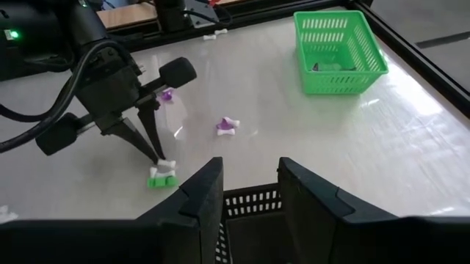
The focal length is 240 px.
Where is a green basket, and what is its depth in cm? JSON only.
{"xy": [341, 61], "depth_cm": 41.3}
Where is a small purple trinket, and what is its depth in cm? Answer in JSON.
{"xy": [224, 125], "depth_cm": 34.0}
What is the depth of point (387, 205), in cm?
27.1
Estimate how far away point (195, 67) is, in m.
0.420
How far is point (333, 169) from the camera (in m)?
0.300
